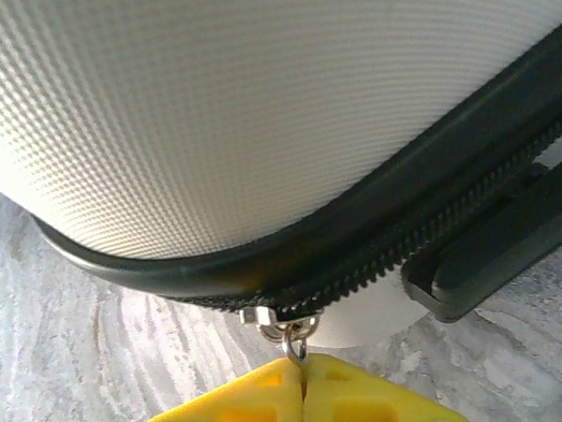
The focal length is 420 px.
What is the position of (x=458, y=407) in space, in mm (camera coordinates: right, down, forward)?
(63, 70, 143)

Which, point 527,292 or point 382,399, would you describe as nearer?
point 382,399

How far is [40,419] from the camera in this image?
191 millimetres

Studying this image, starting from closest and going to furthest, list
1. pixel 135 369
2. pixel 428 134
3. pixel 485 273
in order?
1. pixel 428 134
2. pixel 485 273
3. pixel 135 369

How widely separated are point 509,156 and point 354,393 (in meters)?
0.051

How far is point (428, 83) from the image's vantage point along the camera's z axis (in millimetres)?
62

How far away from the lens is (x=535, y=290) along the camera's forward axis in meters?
0.157

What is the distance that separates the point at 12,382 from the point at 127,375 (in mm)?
65

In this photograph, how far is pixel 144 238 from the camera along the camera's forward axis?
6.6 cm

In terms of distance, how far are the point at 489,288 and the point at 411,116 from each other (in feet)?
0.165

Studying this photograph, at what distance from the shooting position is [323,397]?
7.1 cm

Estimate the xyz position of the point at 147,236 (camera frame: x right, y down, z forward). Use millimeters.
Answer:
(-21, 4, 66)

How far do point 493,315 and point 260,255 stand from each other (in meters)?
0.129

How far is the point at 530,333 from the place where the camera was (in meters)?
0.149

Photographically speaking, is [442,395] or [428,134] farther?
[442,395]

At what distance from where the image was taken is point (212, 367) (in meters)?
0.180

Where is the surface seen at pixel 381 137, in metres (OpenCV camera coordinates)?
(0.015, -0.011, 0.064)

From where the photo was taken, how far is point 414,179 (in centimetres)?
6.8

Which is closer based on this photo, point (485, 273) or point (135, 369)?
point (485, 273)

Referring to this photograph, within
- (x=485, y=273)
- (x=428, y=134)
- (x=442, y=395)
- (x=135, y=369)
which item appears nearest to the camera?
(x=428, y=134)

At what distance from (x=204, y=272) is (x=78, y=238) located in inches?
0.85

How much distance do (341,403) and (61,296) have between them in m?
0.205

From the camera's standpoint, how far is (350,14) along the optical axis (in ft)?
0.165
